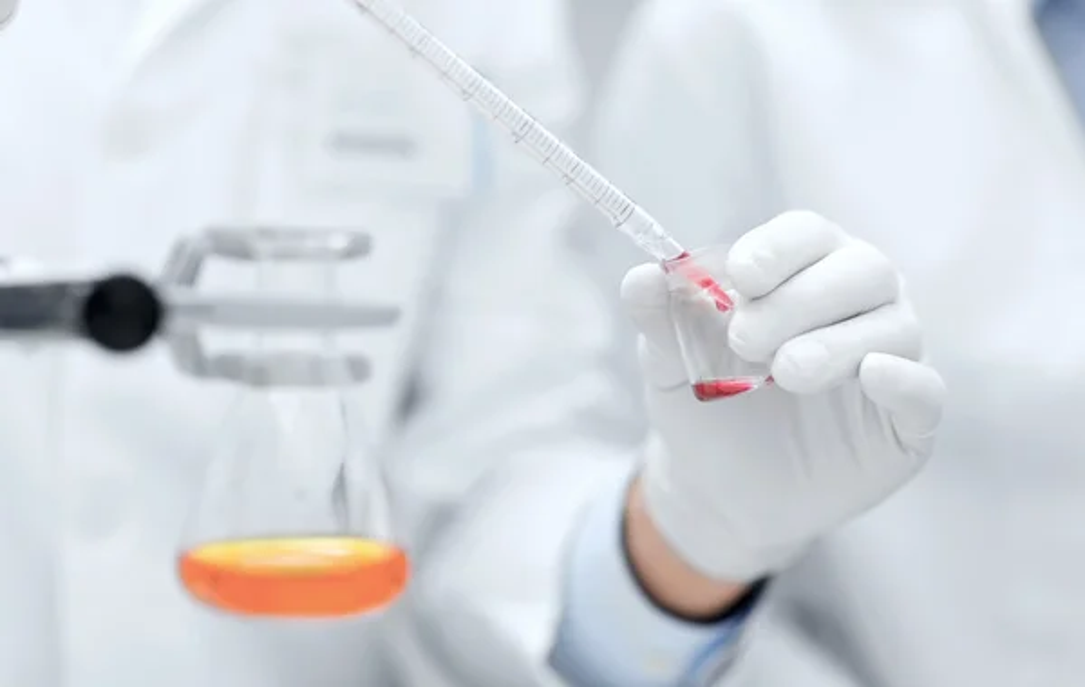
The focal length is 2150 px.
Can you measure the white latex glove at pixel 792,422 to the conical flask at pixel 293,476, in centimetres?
18 centimetres.
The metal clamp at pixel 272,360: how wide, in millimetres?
54 millimetres.
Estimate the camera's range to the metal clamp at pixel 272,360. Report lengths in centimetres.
74 centimetres.
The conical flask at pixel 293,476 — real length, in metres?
0.13 metres.
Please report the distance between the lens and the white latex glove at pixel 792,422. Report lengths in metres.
0.79 metres.
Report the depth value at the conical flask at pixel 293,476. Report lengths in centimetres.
77 centimetres.
